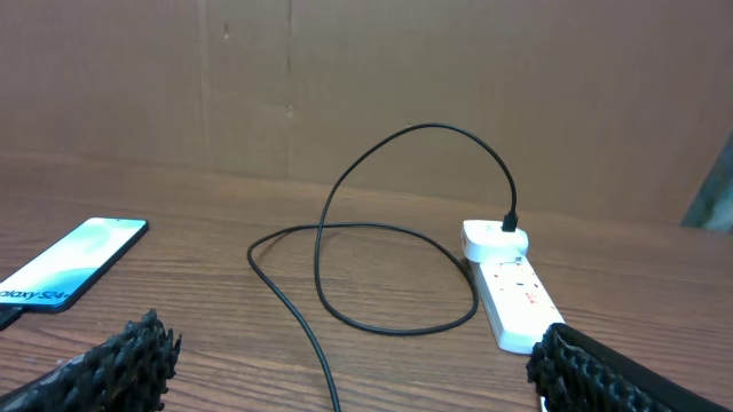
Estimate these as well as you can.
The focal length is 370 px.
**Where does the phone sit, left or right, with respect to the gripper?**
left

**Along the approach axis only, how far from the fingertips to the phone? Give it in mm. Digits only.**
213

